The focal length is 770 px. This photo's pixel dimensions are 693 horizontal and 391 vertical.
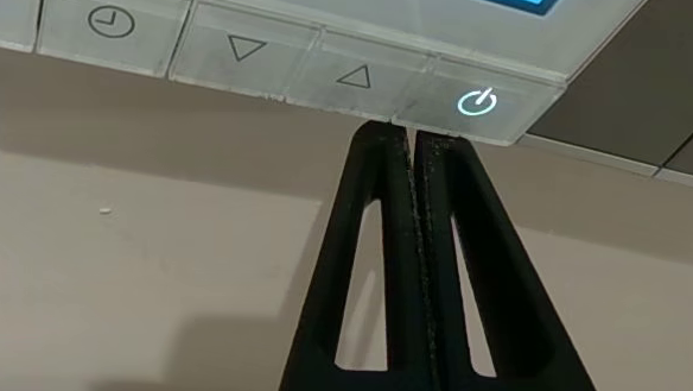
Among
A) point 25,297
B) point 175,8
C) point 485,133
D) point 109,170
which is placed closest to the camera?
point 175,8

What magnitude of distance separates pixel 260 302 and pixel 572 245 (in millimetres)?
77

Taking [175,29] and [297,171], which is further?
[297,171]

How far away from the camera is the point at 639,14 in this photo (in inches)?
4.21

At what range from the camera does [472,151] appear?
11.9cm

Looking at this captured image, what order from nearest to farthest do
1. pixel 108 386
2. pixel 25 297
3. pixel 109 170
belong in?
pixel 109 170, pixel 25 297, pixel 108 386

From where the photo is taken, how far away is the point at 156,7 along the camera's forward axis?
0.093 metres

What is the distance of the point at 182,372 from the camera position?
224 mm

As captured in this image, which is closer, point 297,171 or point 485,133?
point 485,133

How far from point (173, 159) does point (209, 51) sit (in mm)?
48

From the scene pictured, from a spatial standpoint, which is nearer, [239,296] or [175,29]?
[175,29]

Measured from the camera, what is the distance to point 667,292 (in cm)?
21.2

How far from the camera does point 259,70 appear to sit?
0.103 m

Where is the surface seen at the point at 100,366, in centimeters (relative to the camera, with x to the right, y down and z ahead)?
(-6.8, 4.7, 21.6)

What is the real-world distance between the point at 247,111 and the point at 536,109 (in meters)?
0.050

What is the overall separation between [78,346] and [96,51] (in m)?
0.127

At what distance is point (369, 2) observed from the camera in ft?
0.314

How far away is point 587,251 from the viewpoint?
0.615 ft

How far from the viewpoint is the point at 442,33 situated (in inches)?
3.96

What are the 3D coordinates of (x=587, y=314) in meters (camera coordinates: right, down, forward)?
(0.068, 0.033, 0.218)

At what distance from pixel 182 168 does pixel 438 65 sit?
0.201 feet

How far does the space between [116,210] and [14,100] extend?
36mm

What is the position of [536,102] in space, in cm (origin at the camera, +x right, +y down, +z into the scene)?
(2.8, -1.4, 11.2)
